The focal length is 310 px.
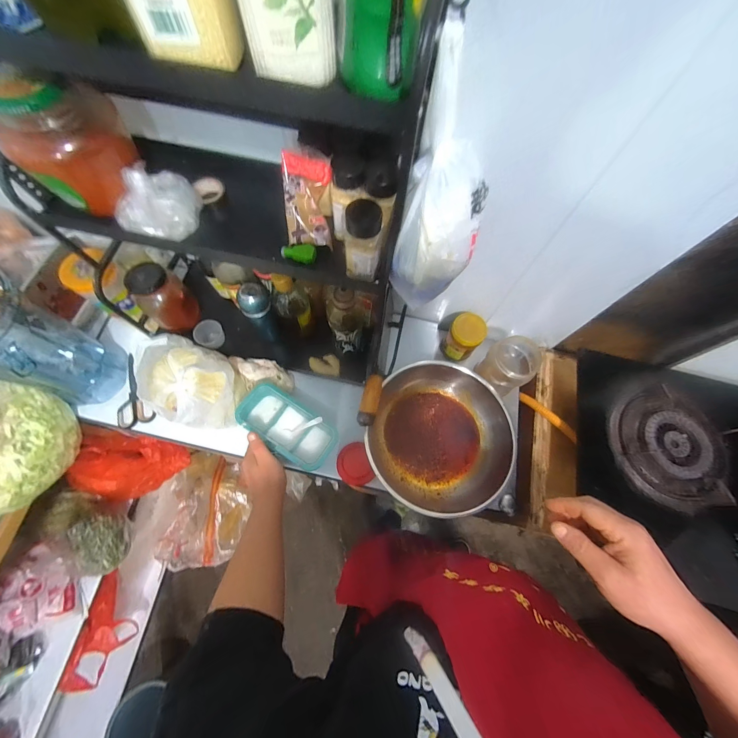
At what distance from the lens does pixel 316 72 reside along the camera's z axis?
0.26m

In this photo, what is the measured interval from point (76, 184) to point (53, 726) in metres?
1.53

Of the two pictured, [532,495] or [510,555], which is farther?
[510,555]

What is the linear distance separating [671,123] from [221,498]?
4.210 ft

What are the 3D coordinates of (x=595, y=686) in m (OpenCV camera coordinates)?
(0.197, 0.277, 0.272)

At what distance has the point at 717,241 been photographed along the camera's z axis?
16.38 inches

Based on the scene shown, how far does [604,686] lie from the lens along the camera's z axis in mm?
277

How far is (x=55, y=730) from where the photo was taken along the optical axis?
93.8 cm

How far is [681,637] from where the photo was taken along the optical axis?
0.27 metres

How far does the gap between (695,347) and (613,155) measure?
1.563 ft

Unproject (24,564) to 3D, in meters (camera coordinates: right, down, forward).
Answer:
(-0.799, 0.454, 0.725)

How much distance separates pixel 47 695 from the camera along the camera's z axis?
0.74 meters

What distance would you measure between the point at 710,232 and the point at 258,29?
22.21 inches

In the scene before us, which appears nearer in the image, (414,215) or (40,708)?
(414,215)

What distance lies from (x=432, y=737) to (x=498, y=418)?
49.6 centimetres

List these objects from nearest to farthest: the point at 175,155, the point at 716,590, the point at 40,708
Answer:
the point at 175,155 → the point at 40,708 → the point at 716,590

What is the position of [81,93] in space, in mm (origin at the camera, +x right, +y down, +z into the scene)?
(-323, -309, 351)

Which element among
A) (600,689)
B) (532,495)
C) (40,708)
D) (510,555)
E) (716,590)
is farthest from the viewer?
(510,555)

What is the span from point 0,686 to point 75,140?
113.4cm

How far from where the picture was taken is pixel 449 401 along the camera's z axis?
2.233 feet

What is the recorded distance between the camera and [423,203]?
315 millimetres

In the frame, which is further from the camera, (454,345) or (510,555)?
(510,555)

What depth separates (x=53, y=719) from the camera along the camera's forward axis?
3.081 ft
